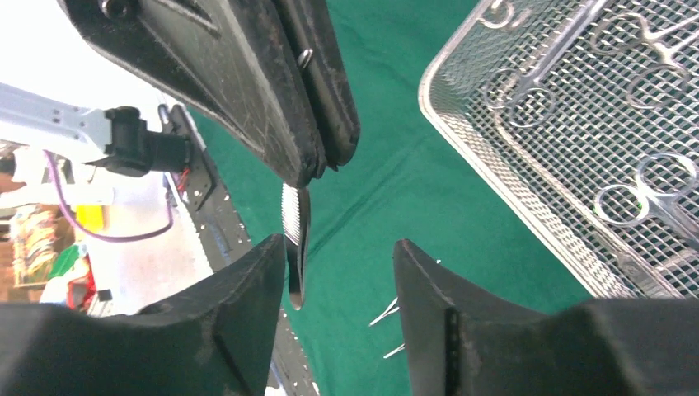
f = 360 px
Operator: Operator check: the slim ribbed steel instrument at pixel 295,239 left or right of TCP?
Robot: Left.
